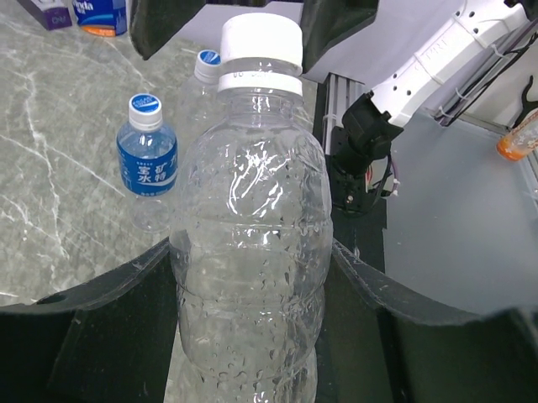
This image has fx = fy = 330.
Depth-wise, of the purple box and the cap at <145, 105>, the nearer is the cap.
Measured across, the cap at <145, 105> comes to 0.029 meters.
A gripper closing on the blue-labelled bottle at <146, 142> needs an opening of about 0.059 meters.
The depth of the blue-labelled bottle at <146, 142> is 0.326 meters.
